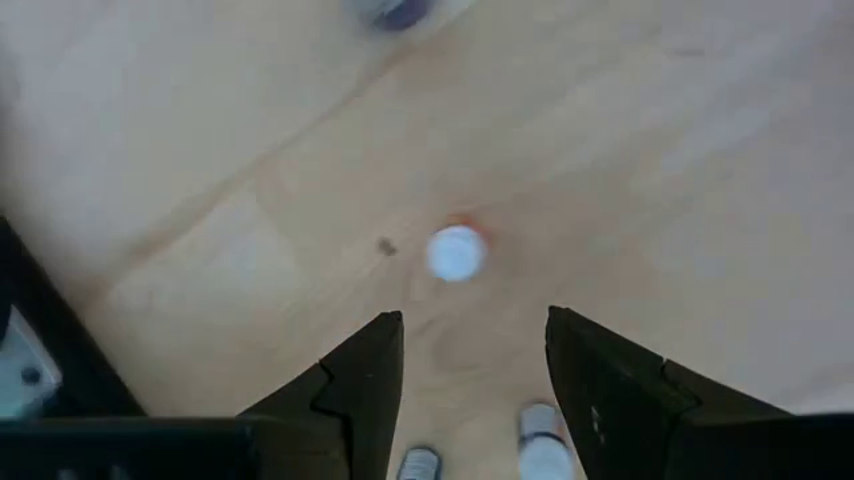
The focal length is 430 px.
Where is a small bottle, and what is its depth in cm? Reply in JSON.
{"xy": [547, 459], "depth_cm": 15.3}
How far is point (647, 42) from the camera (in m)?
0.151
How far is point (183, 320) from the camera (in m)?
0.205
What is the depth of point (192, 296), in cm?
20.2
